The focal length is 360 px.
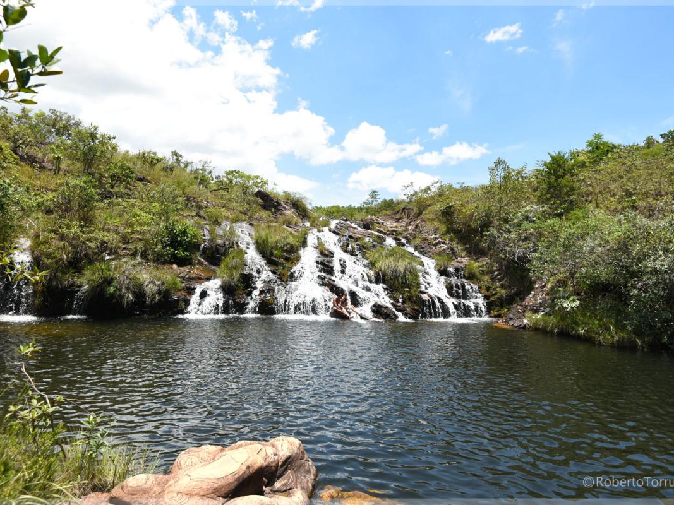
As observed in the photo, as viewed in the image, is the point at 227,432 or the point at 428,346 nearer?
the point at 227,432

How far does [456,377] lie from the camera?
13958mm

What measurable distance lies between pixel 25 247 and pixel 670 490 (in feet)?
111

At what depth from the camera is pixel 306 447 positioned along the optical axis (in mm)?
8387

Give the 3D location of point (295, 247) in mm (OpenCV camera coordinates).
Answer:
(-4223, -467, 36269)

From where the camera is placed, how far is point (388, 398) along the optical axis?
11636 millimetres

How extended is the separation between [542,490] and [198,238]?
31702 mm

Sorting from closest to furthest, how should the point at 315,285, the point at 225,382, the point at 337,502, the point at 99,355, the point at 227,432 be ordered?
1. the point at 337,502
2. the point at 227,432
3. the point at 225,382
4. the point at 99,355
5. the point at 315,285

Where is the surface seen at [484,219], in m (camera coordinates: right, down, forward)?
(17.19, -3.77, 41.90)

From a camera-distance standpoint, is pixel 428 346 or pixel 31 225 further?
pixel 31 225

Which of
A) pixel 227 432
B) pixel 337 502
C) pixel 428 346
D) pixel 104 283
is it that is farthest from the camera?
pixel 104 283

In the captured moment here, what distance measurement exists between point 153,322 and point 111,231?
11647 millimetres

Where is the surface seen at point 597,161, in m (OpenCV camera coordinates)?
(37.66, -13.11, 52.15)

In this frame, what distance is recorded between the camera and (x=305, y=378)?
43.5 feet

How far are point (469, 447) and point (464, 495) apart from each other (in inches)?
79.0

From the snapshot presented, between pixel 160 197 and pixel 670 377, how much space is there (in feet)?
120

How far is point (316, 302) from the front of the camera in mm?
29931

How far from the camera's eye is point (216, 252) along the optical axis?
109ft

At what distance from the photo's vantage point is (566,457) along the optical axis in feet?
27.2

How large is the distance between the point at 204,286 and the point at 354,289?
1244cm

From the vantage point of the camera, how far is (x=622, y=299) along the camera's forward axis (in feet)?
72.8

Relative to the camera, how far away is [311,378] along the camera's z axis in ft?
43.6

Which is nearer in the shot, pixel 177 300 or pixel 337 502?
pixel 337 502
